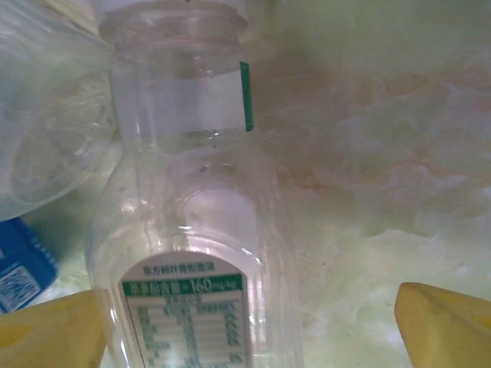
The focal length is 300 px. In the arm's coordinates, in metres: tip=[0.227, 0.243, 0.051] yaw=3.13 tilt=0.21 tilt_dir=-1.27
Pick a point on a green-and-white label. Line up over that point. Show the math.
Green-and-white label: pixel (185, 297)
Going straight down, the gripper lands at: (258, 247)
Error right in the image ≈ -0.016 m
Error up in the image ≈ 0.012 m (as if seen from straight overhead; perspective puts the point's pixel below the landing spot)
Image right, in the arm's axes = (cos(yaw), sin(yaw)) = (cos(3.13), sin(3.13)) = (-1.000, 0.012)
Image up, in the arm's axes = (-sin(yaw), cos(yaw)) = (-0.012, -1.000)
Move = error right × image right + error up × image up = -0.016 × (-1.000, 0.012) + 0.012 × (-0.012, -1.000) = (0.016, -0.012) m
Target = tip + move = (0.227, 0.243) + (0.016, -0.012) = (0.243, 0.231) m
Length of the move = √(0.016² + (-0.012)²) = 0.02000 m
Lined up to begin with (within 0.02 m)? 0.02000 ≥ 0.02, so no
